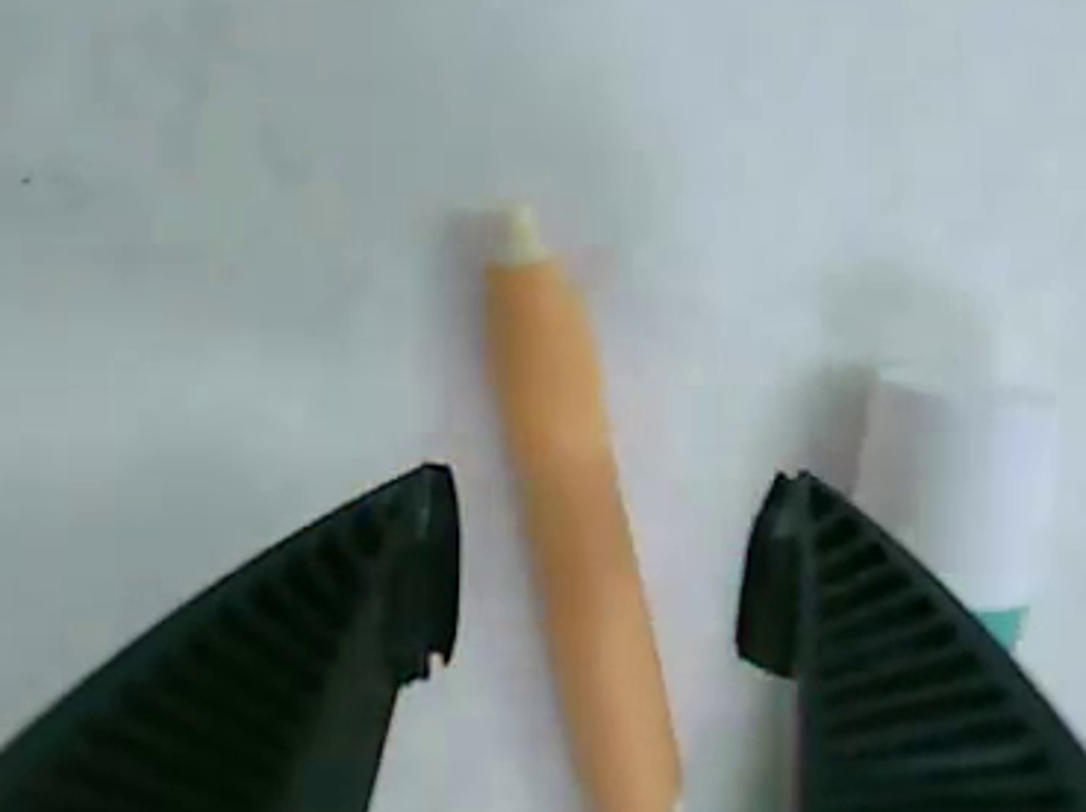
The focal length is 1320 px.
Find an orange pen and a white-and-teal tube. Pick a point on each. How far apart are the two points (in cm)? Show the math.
Orange pen: pixel (566, 439), depth ~ 15.6 cm
White-and-teal tube: pixel (960, 472), depth ~ 15.8 cm
Difference across the image ~ 4.7 cm
Depth difference = 15.8 - 15.6 = 0.2 cm
Total distance = sqrt(difference across the image**2 + depth difference**2) = sqrt(4.7**2 + 0.2**2) = 4.7 cm
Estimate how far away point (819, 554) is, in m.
0.120
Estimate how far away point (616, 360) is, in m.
0.159
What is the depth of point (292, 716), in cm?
10.1
